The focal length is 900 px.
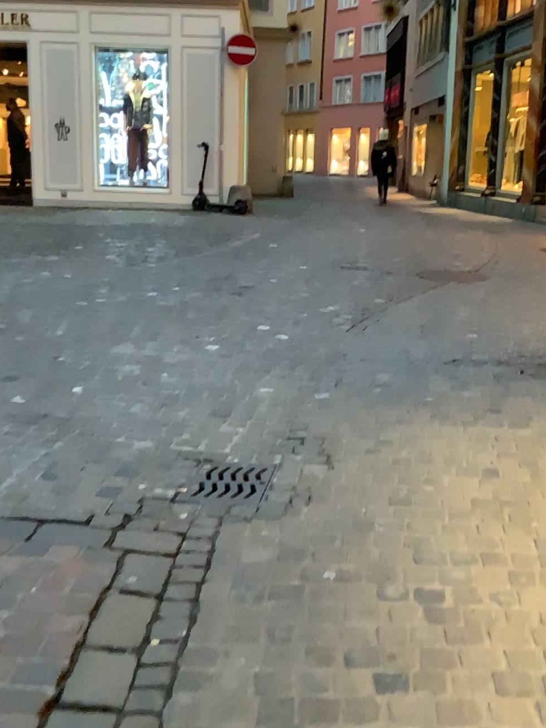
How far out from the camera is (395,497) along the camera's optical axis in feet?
10.3

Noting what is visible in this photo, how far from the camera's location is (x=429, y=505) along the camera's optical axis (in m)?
3.06

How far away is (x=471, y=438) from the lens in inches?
146

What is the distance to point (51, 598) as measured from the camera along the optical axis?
2494 millimetres

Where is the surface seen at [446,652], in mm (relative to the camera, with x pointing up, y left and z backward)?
(-706, -425, -2228)

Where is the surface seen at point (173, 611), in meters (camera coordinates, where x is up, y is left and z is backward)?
(-0.66, 0.27, -2.45)

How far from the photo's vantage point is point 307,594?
2526 millimetres

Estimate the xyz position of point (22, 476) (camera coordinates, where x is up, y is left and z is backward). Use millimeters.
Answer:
(-406, 909, -3310)

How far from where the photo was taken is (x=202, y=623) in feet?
7.85

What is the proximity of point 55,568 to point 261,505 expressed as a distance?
76 cm

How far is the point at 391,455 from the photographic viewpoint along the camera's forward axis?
11.6 ft

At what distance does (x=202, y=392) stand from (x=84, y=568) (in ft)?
5.84

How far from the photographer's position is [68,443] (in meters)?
3.66

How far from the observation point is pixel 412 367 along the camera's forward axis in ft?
15.6
